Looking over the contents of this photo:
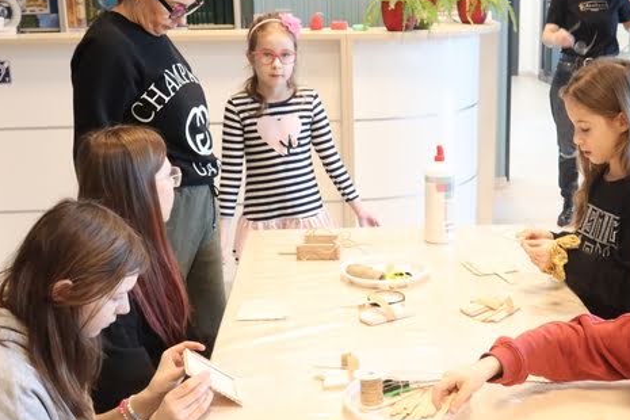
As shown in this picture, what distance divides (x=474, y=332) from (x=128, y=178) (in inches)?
33.8

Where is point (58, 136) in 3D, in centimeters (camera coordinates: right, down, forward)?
(-114, -33, 443)

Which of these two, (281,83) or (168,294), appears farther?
(281,83)

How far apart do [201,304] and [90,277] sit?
1.44 m

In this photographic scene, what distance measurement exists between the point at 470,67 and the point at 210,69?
1.29 m

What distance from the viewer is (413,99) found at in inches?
176

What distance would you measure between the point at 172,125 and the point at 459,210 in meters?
2.25

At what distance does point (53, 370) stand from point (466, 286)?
3.51 feet

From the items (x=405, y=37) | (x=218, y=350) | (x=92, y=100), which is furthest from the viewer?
(x=405, y=37)

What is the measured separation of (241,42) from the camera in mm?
4354

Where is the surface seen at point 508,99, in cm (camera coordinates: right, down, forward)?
(137, -78, 652)

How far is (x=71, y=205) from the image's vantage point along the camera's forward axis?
65.2 inches

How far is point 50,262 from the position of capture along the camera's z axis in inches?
63.1

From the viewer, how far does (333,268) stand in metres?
2.52

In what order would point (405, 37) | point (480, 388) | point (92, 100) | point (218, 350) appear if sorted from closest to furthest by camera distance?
point (480, 388) < point (218, 350) < point (92, 100) < point (405, 37)

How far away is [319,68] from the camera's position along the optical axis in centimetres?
441

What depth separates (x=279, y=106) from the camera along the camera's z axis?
3.16m

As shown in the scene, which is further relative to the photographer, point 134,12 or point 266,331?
point 134,12

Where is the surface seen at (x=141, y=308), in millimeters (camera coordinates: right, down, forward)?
(-394, 229, 2210)

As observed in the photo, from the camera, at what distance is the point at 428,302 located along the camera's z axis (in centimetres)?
220

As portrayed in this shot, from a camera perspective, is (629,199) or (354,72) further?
(354,72)

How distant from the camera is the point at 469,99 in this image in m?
4.74

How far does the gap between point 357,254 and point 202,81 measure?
6.78 feet
